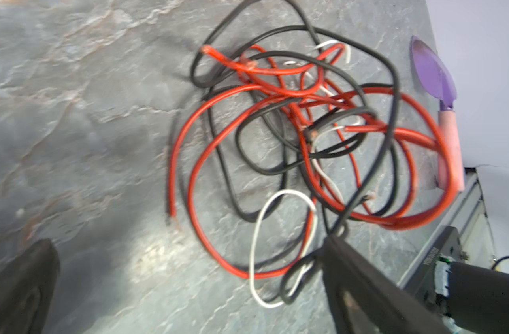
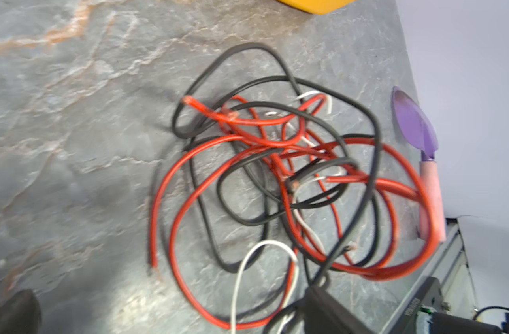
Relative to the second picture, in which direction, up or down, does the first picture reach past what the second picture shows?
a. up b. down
b
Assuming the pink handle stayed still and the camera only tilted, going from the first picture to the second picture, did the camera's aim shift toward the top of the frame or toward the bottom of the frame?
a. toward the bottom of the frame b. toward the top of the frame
b
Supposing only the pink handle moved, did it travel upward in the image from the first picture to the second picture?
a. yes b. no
b
